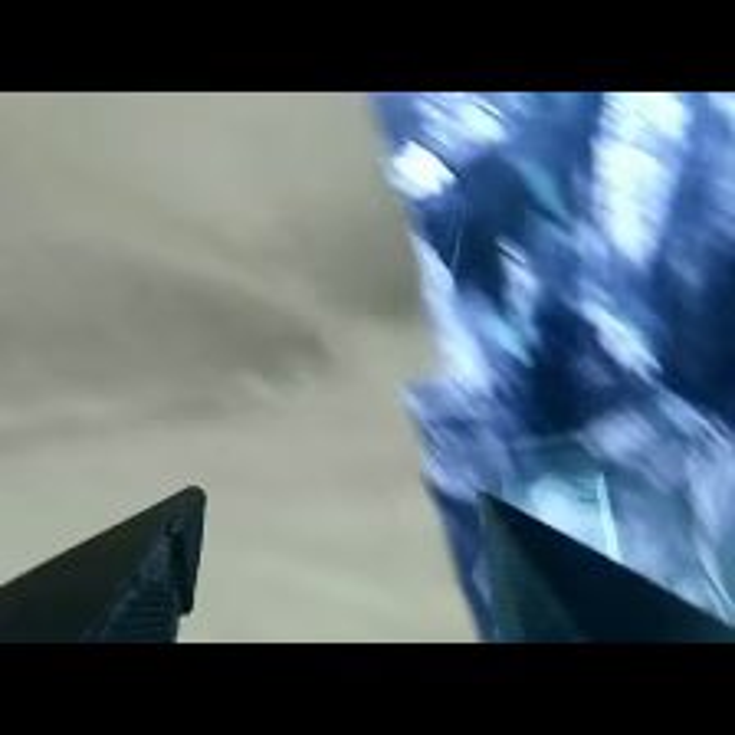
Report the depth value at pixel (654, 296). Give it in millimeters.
Close to 216 millimeters.

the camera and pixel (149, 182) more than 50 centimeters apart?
nope

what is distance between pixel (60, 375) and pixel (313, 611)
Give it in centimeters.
Around 14.6 centimeters.

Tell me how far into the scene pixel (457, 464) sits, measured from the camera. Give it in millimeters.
That's 265 millimeters.

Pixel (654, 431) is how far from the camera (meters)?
Around 0.245 meters.

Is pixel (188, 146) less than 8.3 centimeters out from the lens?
nope

